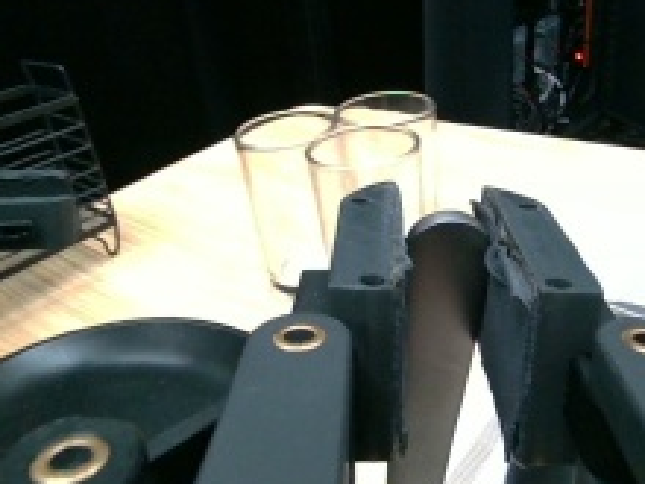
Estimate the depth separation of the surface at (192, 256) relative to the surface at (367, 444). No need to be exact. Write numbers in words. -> forty-one centimetres
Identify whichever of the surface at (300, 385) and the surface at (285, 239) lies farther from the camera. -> the surface at (285, 239)
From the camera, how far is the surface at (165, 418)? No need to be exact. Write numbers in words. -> thirty-two centimetres
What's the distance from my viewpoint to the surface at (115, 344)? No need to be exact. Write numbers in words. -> thirty-six centimetres
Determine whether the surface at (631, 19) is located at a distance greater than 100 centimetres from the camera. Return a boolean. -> true
